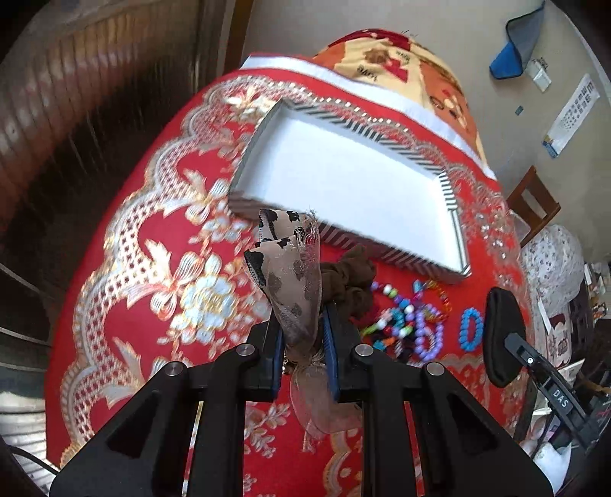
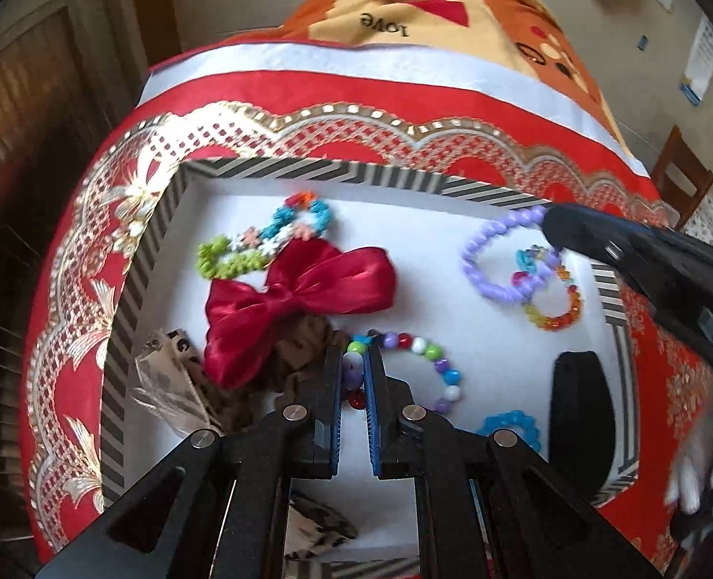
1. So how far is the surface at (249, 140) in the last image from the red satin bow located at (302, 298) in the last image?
14.0 centimeters
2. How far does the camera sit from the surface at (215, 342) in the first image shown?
18.6 centimeters
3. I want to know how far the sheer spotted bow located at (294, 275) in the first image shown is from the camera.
8.5 centimeters
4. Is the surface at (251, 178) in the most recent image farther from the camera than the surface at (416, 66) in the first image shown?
no
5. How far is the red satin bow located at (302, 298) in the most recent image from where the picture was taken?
14.6 centimeters
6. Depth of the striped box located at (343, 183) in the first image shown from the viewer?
31.6 centimeters
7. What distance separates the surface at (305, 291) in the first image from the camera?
8.8 centimeters
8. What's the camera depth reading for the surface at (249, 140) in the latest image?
19.7 centimeters
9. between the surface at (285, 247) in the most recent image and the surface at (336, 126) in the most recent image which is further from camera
the surface at (336, 126) in the most recent image
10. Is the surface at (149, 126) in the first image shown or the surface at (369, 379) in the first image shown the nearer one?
the surface at (369, 379) in the first image shown
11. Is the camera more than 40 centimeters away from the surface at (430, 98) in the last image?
no
